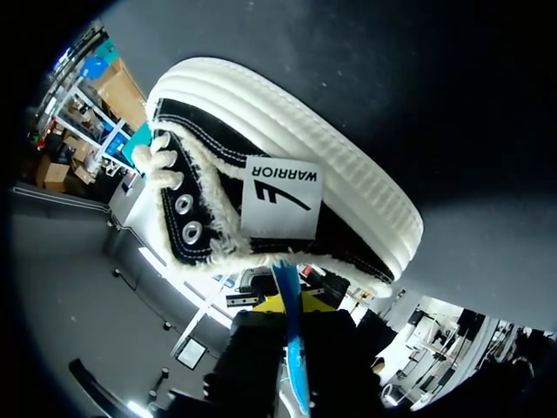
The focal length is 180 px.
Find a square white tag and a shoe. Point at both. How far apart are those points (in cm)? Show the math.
Square white tag: at (283, 189), depth ~ 8.0 cm
Shoe: at (215, 115), depth ~ 8.0 cm
Offset across the image ~ 5.7 cm
Depth offset = 8.0 - 8.0 = 0.0 cm
Total distance = sqrt(offset across the image**2 + depth offset**2) = sqrt(5.7**2 + 0.0**2) = 5.7 cm
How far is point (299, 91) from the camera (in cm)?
7.4
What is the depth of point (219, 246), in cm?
8.1
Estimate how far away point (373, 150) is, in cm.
7.9
